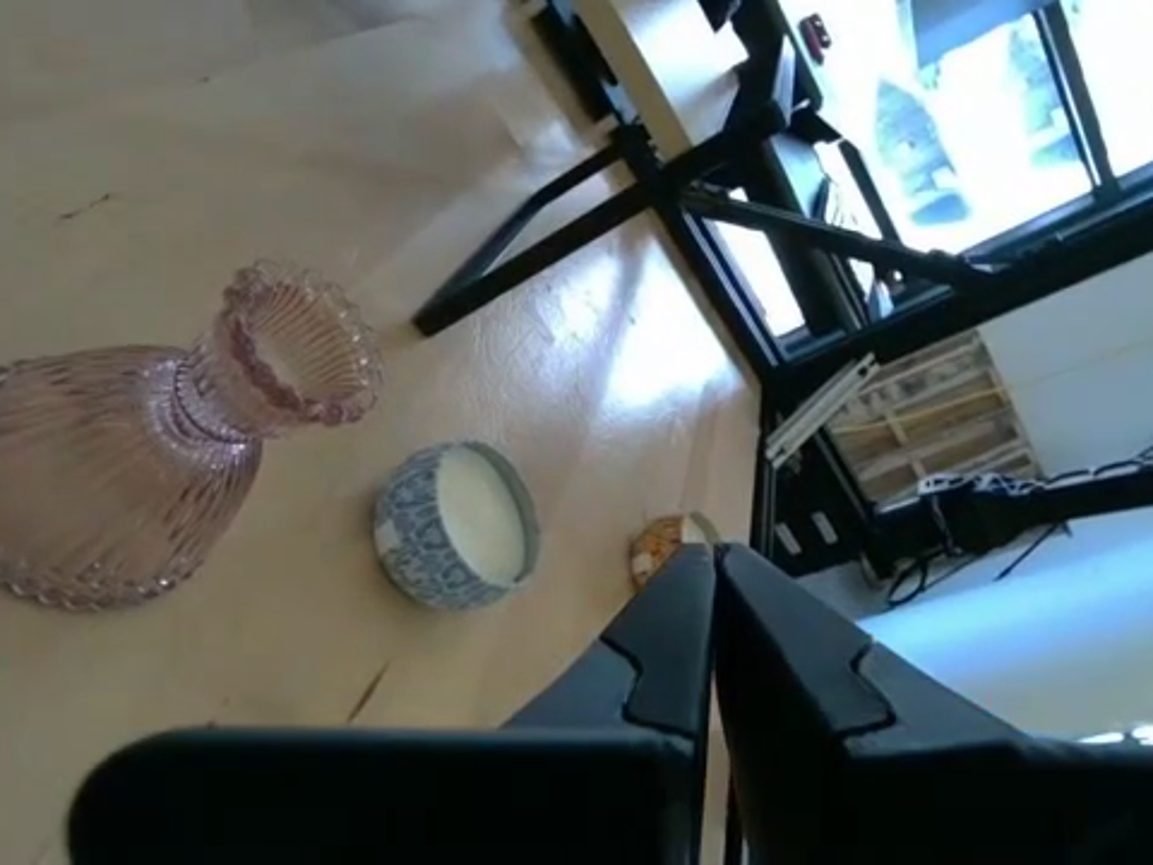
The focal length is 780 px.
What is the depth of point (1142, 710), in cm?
245.0
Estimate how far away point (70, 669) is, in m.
0.185
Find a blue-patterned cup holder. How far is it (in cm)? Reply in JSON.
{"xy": [459, 532], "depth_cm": 27.2}
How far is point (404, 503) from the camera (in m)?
0.270
